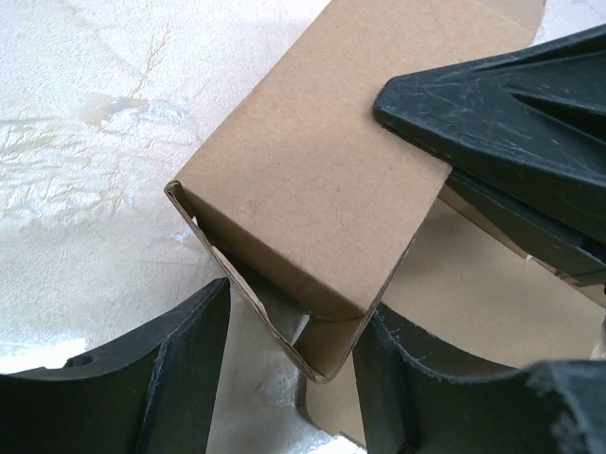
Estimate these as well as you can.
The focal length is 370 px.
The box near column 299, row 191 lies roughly 6.1 cm from the fingertips.
